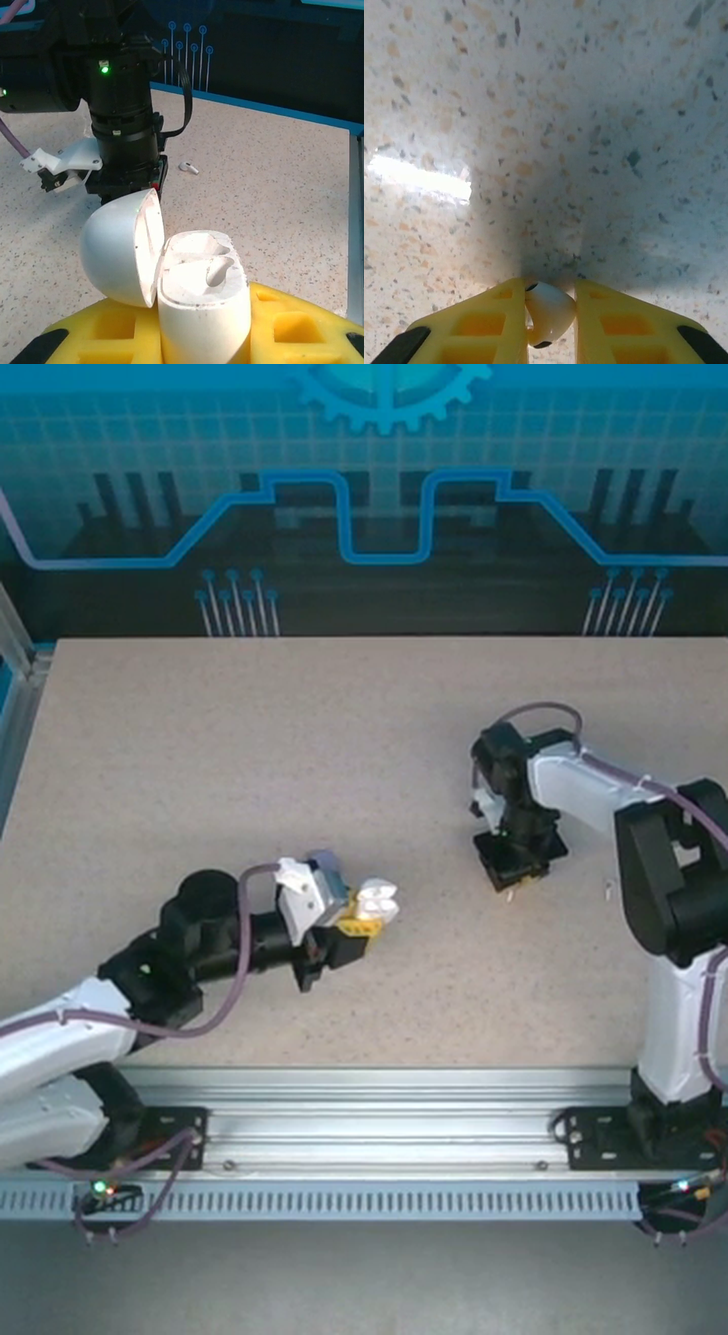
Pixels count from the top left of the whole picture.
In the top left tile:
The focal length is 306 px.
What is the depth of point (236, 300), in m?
0.059
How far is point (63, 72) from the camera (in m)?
0.241
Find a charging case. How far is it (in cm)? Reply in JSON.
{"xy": [203, 312], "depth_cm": 5.7}
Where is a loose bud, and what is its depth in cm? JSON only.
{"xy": [188, 166], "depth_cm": 46.0}
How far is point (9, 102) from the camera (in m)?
0.247
